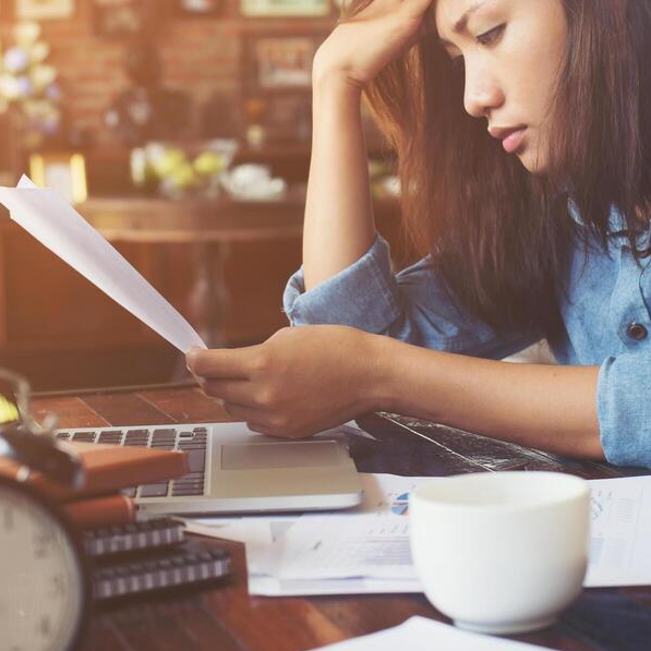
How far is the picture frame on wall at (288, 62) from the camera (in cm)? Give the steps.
Edges: (244, 44), (320, 44)
Physical size ≈ 35.5 cm
Size in the image = 320 − 244 = 76 px
Focal length ≈ 1380 px
Depth = focal length × physical size ÷ size in the image = 1380 × 35.5 ÷ 76 = 644.6 cm
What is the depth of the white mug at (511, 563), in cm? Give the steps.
Edges: (409, 548), (589, 548)
Physical size ≈ 10.0 cm
Size in the image = 589 − 409 = 180 px
Depth = focal length × physical size ÷ size in the image = 1380 × 10.0 ÷ 180 = 76.7 cm
